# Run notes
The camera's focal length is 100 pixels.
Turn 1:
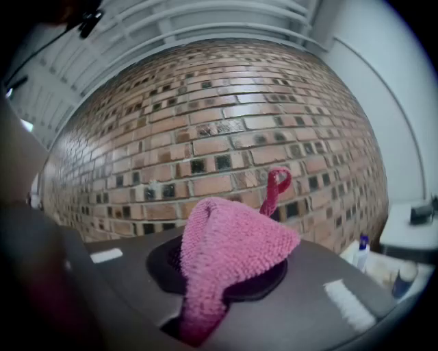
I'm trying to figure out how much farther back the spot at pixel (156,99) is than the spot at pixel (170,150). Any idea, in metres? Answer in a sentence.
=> Relative to the camera, the spot at pixel (156,99) is deeper than the spot at pixel (170,150) by 0.056 metres.
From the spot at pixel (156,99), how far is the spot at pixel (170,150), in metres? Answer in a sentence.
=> The actual distance between the spot at pixel (156,99) and the spot at pixel (170,150) is close to 0.296 metres.
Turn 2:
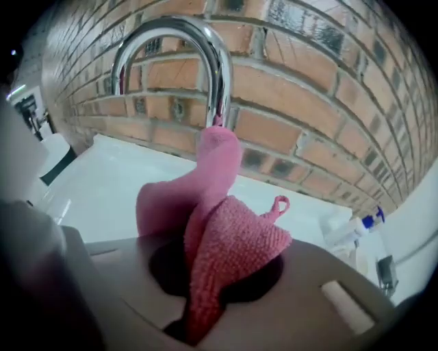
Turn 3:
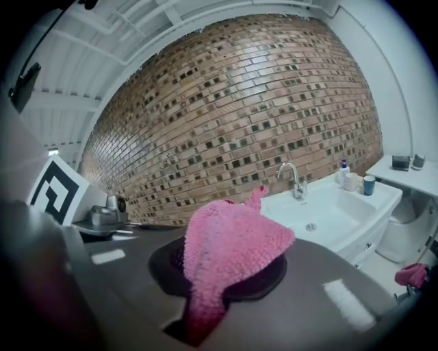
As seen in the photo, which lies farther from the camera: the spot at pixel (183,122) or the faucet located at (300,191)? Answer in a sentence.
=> Out of the spot at pixel (183,122) and the faucet located at (300,191), the one further from the camera is the spot at pixel (183,122).
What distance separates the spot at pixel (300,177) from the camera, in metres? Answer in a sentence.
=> Relative to the camera, the spot at pixel (300,177) sits at a depth of 0.604 metres.
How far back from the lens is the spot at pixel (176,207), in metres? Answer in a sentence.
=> The depth of the spot at pixel (176,207) is 0.845 metres.
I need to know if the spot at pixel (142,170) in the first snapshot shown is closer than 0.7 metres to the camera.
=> Yes.
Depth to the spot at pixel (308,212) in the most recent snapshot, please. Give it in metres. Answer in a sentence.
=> From the lens, the spot at pixel (308,212) in the most recent snapshot is about 0.440 metres away.
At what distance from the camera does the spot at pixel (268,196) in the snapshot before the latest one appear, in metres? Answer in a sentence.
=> The depth of the spot at pixel (268,196) in the snapshot before the latest one is 0.203 metres.
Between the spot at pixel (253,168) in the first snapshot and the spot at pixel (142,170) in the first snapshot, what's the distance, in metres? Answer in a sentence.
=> The estimated distance from the spot at pixel (142,170) in the first snapshot to the spot at pixel (253,168) in the first snapshot is 0.364 metres.
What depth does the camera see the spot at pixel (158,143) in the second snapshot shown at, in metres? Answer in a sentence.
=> Along the camera's viewing axis, the spot at pixel (158,143) in the second snapshot shown is 0.220 metres out.
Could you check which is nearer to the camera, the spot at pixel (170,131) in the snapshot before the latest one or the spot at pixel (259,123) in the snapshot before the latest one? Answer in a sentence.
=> Of the spot at pixel (170,131) in the snapshot before the latest one and the spot at pixel (259,123) in the snapshot before the latest one, the lower depth value goes to the spot at pixel (259,123) in the snapshot before the latest one.
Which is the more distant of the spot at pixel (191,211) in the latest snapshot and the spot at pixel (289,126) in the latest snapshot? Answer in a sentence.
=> Between the spot at pixel (191,211) in the latest snapshot and the spot at pixel (289,126) in the latest snapshot, the more distant from the lens is the spot at pixel (191,211) in the latest snapshot.
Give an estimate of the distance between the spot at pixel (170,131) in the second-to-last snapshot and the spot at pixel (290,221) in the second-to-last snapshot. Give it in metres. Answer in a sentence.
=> The 3D distance between the spot at pixel (170,131) in the second-to-last snapshot and the spot at pixel (290,221) in the second-to-last snapshot comes to 0.310 metres.
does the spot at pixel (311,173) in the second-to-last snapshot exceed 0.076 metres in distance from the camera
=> Yes.
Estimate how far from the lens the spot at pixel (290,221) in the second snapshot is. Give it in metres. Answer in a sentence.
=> The range from the camera to the spot at pixel (290,221) in the second snapshot is 0.179 metres.
